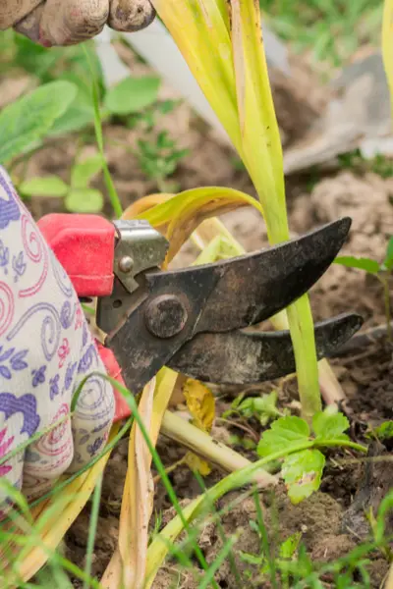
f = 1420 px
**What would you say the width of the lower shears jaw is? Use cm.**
Looks like 1.9 cm.

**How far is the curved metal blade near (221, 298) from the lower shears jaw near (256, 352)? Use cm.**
About 3.5 cm apart.

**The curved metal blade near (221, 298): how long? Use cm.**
10.0 cm.

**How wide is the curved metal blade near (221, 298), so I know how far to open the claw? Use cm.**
My estimate is 2.7 cm.

